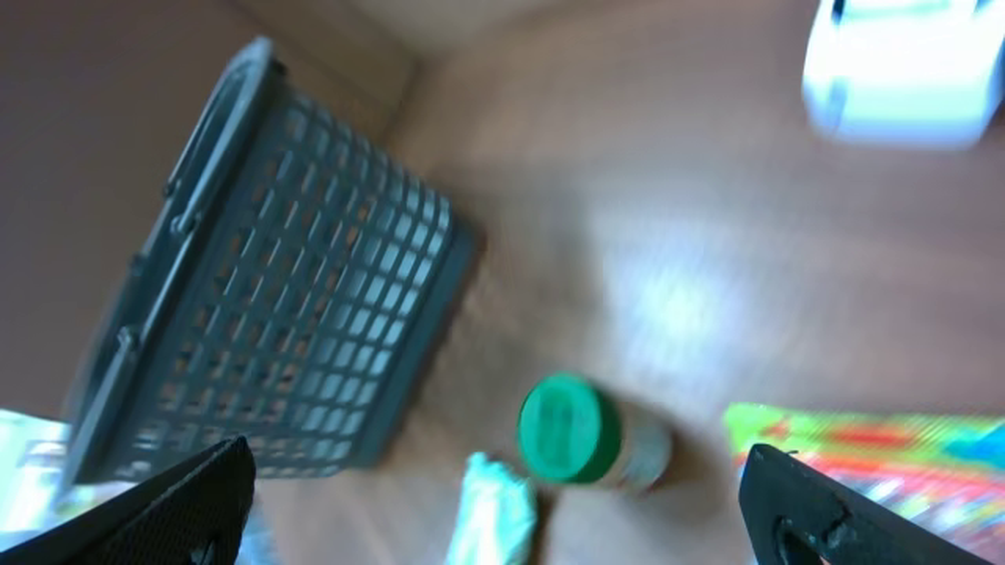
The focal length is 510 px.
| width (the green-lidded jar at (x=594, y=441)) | 5.4 centimeters. |
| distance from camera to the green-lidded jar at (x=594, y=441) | 28.7 centimeters. |
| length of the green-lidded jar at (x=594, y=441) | 9.7 centimeters. |
